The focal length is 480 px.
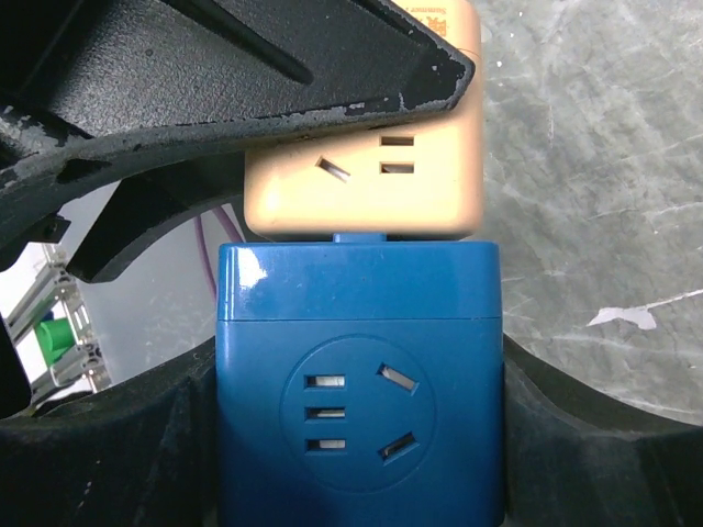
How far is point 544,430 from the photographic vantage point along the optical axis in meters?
0.072

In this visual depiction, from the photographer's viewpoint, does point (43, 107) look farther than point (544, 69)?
No

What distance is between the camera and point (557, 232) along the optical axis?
25.0 cm

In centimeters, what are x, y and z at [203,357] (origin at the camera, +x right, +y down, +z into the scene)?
(-3.1, 2.0, 10.4)

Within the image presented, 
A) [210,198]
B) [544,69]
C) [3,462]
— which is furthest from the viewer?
[544,69]

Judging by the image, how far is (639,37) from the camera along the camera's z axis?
0.690 ft

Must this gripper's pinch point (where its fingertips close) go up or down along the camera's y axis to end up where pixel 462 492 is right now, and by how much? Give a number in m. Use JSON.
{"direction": "down", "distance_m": 0.027}

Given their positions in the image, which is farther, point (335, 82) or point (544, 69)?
point (544, 69)

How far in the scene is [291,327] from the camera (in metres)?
0.095

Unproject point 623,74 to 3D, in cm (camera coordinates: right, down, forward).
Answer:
(13.0, -9.1, 21.7)

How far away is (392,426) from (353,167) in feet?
0.175

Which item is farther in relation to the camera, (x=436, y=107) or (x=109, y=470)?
(x=436, y=107)

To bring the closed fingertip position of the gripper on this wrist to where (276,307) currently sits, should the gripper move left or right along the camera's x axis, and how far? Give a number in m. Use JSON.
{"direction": "left", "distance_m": 0.020}

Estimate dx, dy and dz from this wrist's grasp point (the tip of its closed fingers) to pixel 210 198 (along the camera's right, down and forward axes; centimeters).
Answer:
(-5.3, -4.0, 1.5)

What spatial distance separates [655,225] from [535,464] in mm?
191

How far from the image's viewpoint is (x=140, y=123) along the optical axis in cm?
9.4

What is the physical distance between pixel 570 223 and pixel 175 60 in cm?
21.3

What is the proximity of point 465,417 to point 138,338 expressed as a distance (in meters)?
0.569

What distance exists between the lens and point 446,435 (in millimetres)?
92

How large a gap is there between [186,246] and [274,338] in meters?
0.416

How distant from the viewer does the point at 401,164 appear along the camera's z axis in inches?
4.00

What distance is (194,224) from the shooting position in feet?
1.531

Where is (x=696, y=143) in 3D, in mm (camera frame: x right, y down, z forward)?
(156, -54, 203)

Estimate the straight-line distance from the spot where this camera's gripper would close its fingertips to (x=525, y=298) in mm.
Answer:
152

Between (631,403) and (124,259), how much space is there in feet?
0.810

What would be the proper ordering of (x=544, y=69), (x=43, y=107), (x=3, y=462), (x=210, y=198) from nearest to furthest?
(x=3, y=462), (x=43, y=107), (x=210, y=198), (x=544, y=69)

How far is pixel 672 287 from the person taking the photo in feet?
0.716
